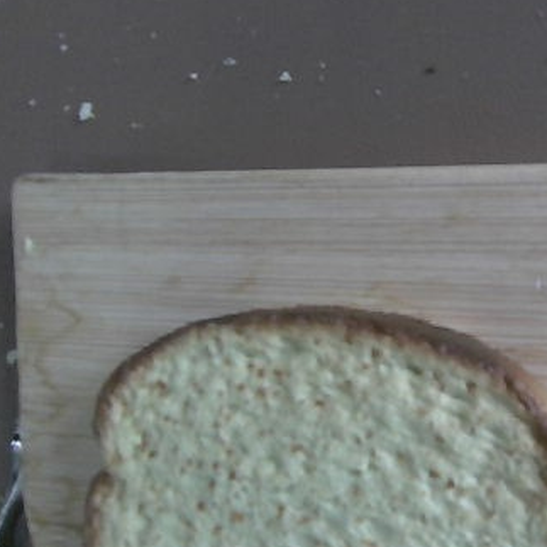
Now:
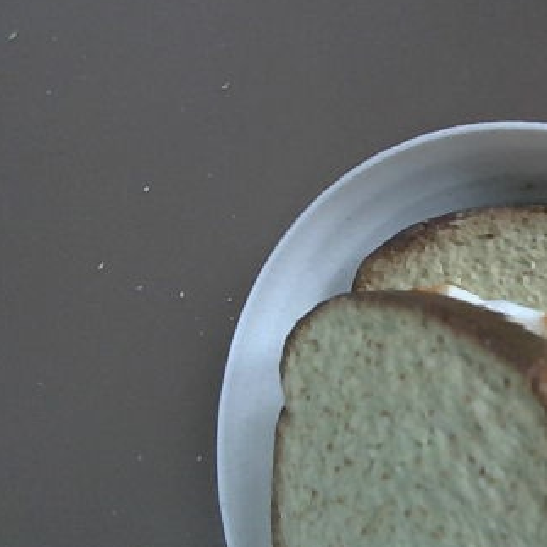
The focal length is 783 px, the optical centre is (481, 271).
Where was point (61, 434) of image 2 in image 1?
out of view
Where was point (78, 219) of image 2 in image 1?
out of view
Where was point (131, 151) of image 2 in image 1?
out of view
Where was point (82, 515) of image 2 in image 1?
out of view
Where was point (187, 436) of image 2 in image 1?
out of view
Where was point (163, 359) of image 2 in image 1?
out of view
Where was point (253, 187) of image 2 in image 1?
out of view
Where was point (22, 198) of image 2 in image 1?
out of view
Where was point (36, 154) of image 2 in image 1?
out of view
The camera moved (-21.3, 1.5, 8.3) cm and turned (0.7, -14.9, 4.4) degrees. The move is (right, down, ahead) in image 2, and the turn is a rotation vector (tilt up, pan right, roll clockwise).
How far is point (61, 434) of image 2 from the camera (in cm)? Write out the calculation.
In image 1: out of view, so can't triangulate
Estimated depth ≈ 34.3 cm
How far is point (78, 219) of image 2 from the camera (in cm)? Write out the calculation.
In image 1: out of view, so can't triangulate
Estimated depth ≈ 32.8 cm
